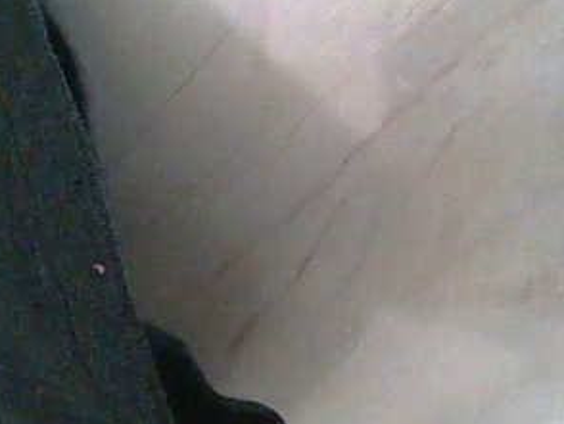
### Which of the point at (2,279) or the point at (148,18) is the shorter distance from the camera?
point at (148,18)

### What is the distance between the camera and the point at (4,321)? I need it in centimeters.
15.3

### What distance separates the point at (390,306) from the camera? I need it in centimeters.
12.2

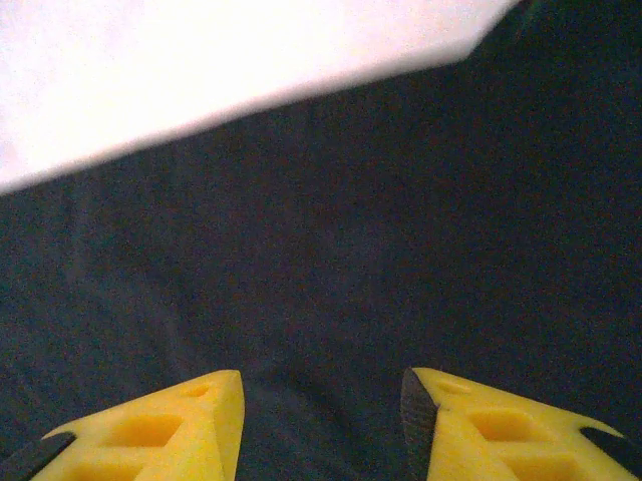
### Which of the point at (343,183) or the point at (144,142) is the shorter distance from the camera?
point at (343,183)

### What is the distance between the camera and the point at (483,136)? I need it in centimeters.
13.6

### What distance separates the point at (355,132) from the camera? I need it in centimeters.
15.3

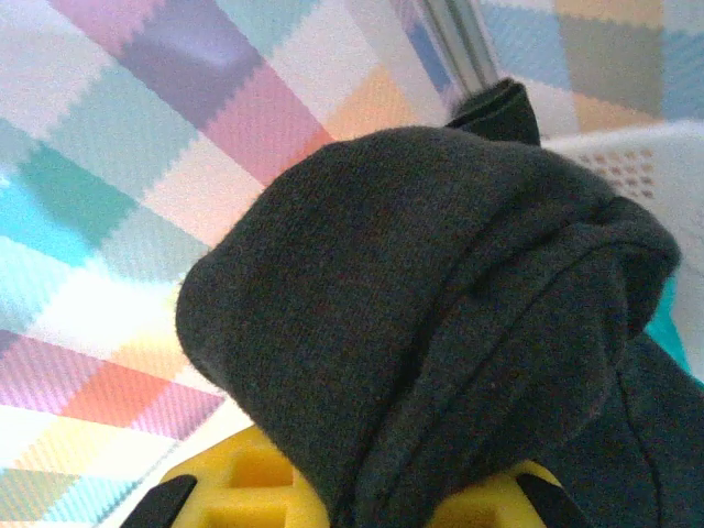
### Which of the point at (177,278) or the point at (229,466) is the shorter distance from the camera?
point at (229,466)

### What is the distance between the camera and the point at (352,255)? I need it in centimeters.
6.1

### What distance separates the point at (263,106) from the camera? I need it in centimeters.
41.2

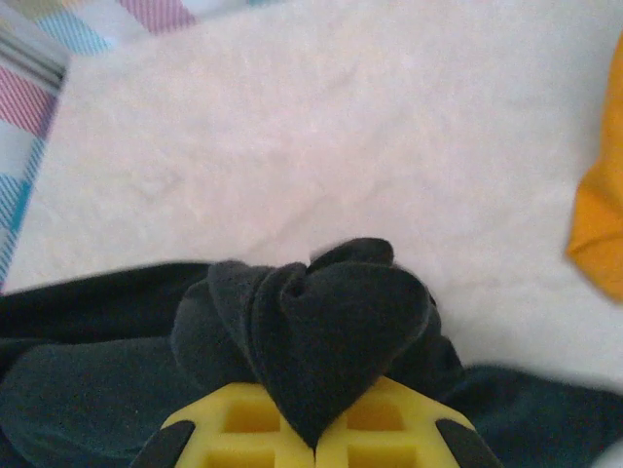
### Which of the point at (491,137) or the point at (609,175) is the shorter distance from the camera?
point at (609,175)

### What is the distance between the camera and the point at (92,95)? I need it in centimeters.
60.5

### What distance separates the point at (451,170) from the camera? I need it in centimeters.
33.4

